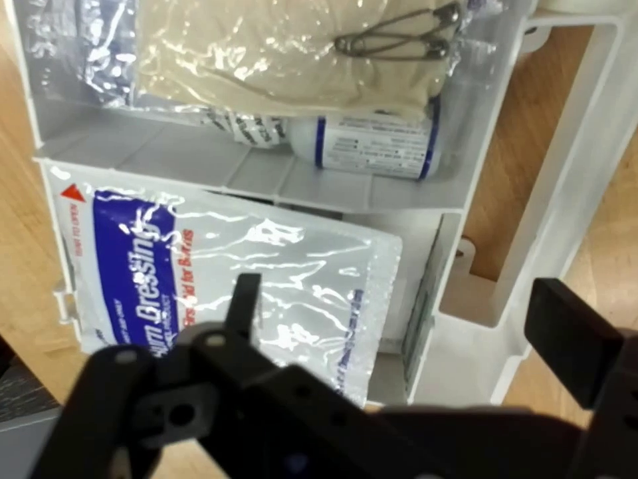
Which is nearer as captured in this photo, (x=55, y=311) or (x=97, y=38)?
(x=97, y=38)

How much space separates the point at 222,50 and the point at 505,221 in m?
0.14

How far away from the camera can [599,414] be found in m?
0.09

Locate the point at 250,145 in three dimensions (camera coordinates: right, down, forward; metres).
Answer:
(-0.027, -0.036, 0.187)

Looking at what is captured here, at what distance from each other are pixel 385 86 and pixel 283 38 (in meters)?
0.04

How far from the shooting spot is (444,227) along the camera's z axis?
19.4cm

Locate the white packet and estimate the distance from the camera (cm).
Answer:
(293, 245), 18.3 cm

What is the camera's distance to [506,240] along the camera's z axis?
0.732 ft

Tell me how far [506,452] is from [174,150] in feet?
0.51

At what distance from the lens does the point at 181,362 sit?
0.11 m

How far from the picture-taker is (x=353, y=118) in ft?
0.54

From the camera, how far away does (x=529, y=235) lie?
0.21 metres

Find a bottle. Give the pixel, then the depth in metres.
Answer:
(377, 144), 0.168 metres

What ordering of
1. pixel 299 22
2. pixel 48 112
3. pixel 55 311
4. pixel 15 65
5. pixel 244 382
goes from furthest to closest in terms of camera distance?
pixel 55 311 > pixel 15 65 > pixel 48 112 > pixel 299 22 > pixel 244 382

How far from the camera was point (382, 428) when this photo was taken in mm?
79

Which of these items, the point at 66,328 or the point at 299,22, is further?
the point at 66,328

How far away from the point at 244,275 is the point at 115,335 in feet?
0.34

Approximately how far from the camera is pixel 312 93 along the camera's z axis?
159 mm

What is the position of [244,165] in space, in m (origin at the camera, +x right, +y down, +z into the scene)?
(-0.028, -0.028, 0.183)
